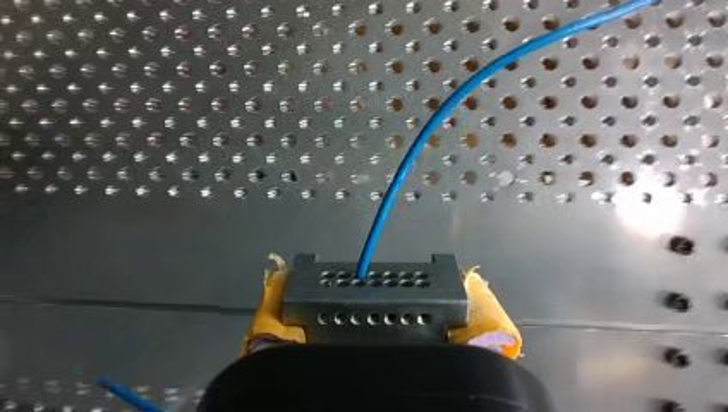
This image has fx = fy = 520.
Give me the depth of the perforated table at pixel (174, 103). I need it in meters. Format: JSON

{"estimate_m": 0.299}

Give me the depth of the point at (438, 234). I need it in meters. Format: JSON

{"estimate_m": 0.286}

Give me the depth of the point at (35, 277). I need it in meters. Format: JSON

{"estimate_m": 0.323}

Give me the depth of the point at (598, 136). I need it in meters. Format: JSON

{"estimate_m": 0.270}

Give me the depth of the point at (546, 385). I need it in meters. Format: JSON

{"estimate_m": 0.284}

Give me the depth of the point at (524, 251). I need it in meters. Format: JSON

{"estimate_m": 0.281}

